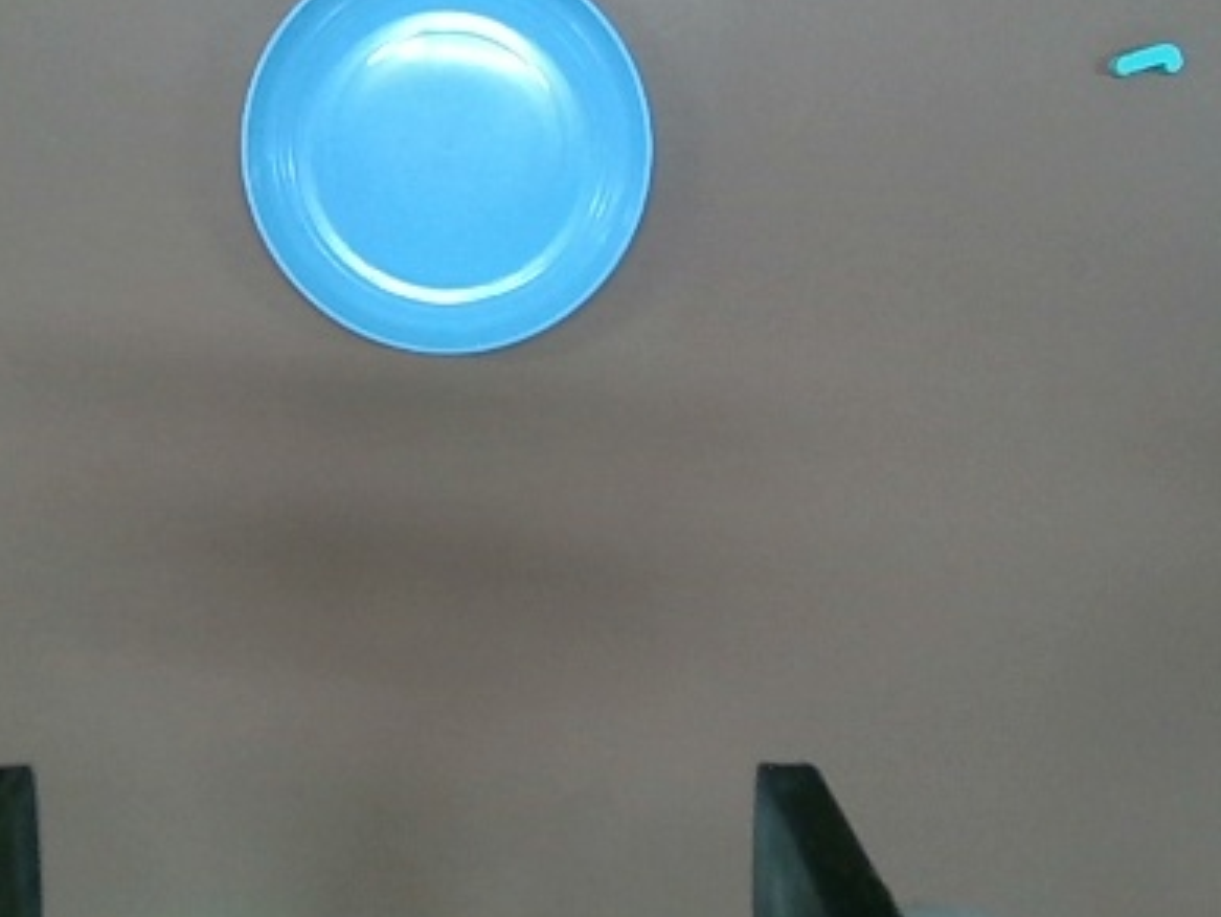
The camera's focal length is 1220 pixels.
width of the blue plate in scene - 19.8cm
